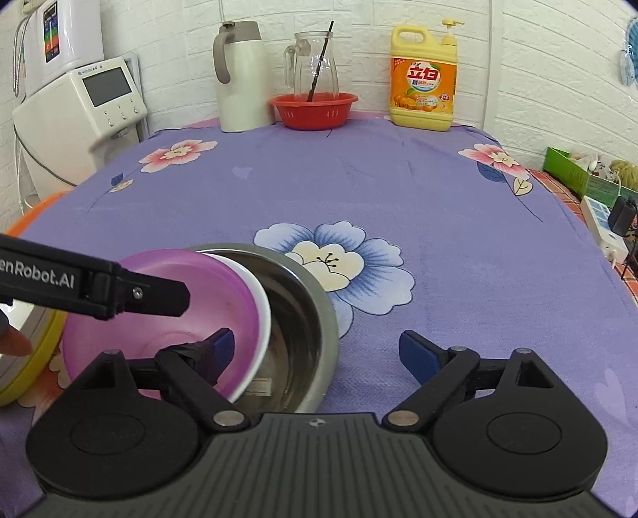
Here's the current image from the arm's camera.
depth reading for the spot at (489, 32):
46.6 cm
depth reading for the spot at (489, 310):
18.7 cm
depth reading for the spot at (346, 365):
16.4 cm
